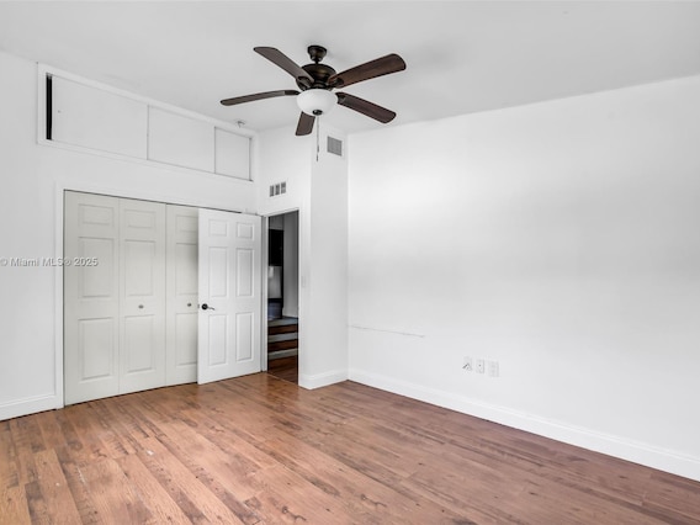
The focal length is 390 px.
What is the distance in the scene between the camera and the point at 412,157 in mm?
4271

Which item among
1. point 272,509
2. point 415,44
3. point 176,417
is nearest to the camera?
point 272,509

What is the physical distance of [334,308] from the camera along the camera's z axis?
15.3 ft

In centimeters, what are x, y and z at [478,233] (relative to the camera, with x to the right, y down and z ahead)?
(123, -28, 377)

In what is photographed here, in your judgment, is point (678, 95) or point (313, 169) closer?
point (678, 95)

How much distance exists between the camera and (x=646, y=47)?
104 inches

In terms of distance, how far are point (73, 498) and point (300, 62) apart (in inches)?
132

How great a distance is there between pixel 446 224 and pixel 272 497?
286 centimetres

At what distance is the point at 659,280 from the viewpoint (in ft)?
9.58

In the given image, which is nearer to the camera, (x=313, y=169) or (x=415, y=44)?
(x=415, y=44)

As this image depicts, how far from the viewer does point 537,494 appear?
2459 millimetres

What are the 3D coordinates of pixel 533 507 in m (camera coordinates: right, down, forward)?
(1.08, 1.45, 2.33)

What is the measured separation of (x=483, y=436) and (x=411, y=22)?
3.19 m

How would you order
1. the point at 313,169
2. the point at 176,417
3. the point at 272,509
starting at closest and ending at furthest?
the point at 272,509 → the point at 176,417 → the point at 313,169

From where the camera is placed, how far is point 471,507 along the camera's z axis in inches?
90.4

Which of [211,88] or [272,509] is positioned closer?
[272,509]

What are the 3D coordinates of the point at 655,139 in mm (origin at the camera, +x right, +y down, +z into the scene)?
(2267, -915, 2973)

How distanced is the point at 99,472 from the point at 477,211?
3697mm

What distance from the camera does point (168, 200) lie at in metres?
4.27

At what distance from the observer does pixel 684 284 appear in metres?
2.84

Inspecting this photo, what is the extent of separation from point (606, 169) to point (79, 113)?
475 centimetres

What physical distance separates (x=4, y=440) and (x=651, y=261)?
5.10 meters

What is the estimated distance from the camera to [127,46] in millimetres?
2998
